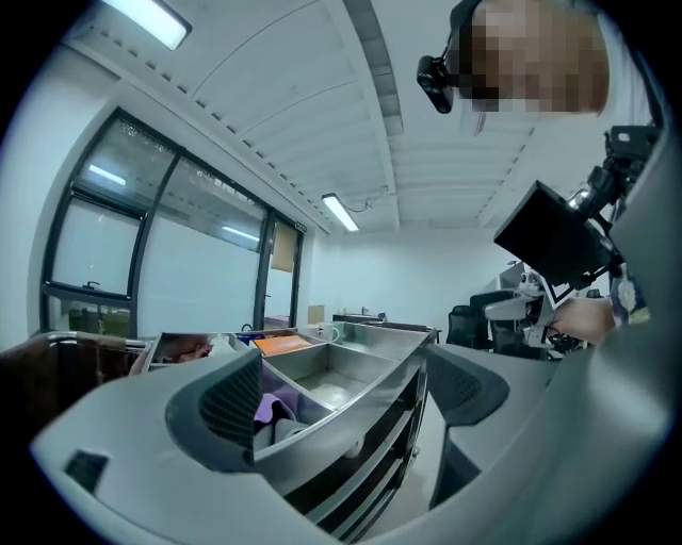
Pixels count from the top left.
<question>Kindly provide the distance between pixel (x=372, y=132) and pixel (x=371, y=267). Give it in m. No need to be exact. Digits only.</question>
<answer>2.7</answer>
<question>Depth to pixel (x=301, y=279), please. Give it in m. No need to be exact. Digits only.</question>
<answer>3.3</answer>
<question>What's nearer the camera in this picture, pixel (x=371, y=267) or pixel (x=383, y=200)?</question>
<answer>pixel (x=383, y=200)</answer>
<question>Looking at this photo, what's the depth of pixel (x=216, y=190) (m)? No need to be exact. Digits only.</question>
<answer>1.7</answer>
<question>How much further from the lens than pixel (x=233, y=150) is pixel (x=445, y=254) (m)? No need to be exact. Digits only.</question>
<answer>1.7</answer>
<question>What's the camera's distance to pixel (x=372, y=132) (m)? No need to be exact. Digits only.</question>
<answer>1.4</answer>
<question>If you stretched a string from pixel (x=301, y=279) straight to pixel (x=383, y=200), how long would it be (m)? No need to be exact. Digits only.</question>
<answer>2.2</answer>
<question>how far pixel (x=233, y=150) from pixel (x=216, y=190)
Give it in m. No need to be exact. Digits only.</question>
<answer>0.6</answer>
